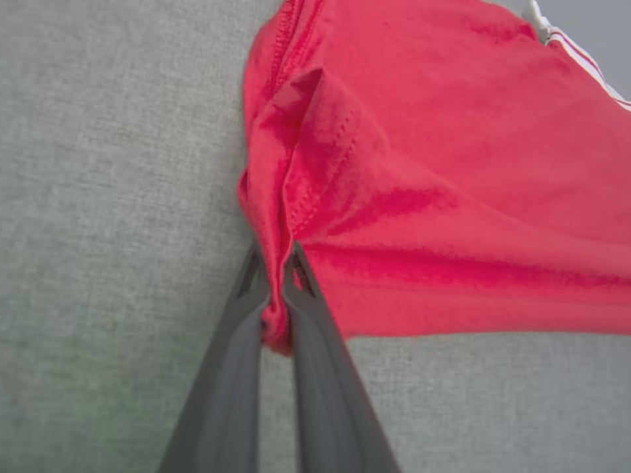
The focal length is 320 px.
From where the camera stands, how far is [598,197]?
8.62 inches

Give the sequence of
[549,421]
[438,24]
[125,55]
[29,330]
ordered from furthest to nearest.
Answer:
[438,24] → [549,421] → [125,55] → [29,330]

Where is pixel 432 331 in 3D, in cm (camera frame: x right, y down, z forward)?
(4.8, 3.9, 14.0)

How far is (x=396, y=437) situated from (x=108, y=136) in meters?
0.150

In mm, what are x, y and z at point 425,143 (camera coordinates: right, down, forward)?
(55, -47, 167)

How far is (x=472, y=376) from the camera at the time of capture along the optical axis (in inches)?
5.68

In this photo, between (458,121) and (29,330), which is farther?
(458,121)

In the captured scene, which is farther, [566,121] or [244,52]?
[566,121]

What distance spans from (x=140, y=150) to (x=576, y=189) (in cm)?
24.8

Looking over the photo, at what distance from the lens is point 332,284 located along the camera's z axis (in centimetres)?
12.2

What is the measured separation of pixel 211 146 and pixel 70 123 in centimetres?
4.7

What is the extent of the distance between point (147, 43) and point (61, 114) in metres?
0.044

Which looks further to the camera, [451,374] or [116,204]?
[451,374]

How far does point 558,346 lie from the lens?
0.563ft

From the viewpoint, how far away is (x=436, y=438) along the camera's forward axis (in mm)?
132

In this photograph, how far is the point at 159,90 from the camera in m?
0.113

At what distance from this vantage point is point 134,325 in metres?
0.095

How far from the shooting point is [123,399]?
9.2 centimetres

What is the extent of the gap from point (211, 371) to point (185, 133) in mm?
87

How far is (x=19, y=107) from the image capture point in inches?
3.63

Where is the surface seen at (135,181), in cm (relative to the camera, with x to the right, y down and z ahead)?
(-6.0, -1.8, 10.2)

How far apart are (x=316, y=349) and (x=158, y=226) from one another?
6.8cm

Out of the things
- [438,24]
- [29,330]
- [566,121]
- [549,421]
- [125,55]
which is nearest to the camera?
[29,330]
